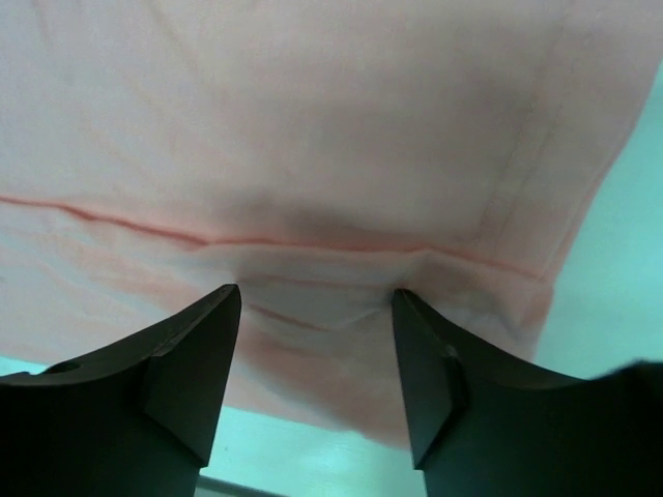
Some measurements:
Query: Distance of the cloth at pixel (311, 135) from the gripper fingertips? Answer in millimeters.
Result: About 59 millimeters.
